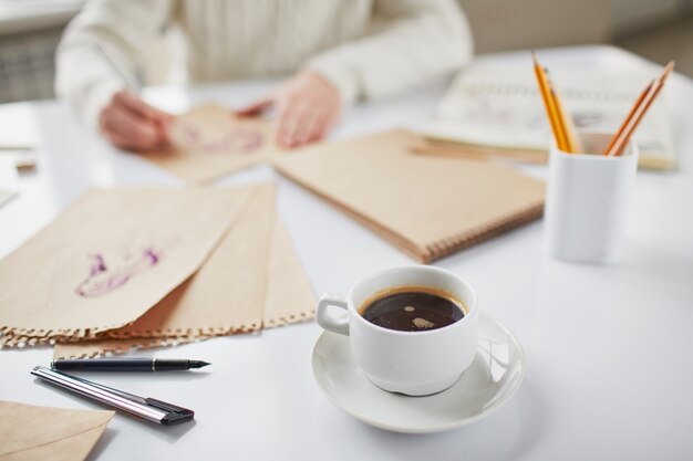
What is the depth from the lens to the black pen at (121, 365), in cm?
53.8
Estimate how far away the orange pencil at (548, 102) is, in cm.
66.5
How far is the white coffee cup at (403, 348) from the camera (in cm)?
46.4
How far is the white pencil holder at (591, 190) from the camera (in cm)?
65.5
